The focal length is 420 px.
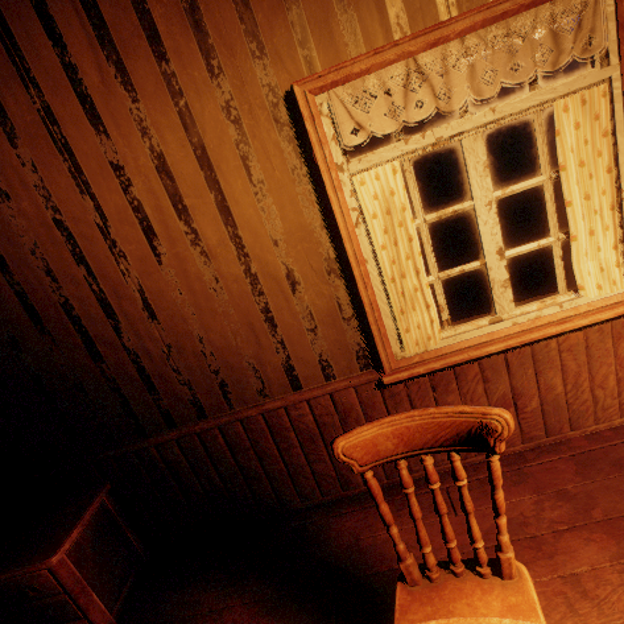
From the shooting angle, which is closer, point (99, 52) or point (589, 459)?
point (99, 52)

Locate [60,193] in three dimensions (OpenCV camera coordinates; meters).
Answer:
(-1.36, -0.63, 2.36)

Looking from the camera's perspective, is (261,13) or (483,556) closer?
(483,556)

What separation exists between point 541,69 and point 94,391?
3.05 m

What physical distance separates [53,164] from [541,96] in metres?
2.49

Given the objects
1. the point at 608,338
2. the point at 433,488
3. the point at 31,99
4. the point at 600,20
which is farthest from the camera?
the point at 608,338

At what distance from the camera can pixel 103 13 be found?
2.11 meters

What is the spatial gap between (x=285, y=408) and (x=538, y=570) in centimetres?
159

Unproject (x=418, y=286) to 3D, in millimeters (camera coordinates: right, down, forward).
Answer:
(603, -135, 2384)

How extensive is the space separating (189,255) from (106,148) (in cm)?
66

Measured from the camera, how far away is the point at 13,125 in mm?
2265

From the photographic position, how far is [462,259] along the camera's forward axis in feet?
35.2

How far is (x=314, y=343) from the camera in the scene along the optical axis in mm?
2565

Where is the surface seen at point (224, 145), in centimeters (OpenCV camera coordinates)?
(-45, -85, 225)

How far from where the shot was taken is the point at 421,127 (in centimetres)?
2113

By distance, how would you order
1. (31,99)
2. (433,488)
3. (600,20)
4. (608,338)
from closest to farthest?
(433,488)
(600,20)
(31,99)
(608,338)

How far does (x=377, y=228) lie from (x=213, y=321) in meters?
1.10

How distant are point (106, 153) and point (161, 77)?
0.48m

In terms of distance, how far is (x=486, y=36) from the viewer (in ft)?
6.63

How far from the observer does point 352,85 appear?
82.6 inches

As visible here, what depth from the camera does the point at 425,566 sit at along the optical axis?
5.03 ft

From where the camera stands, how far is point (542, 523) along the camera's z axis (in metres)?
2.16
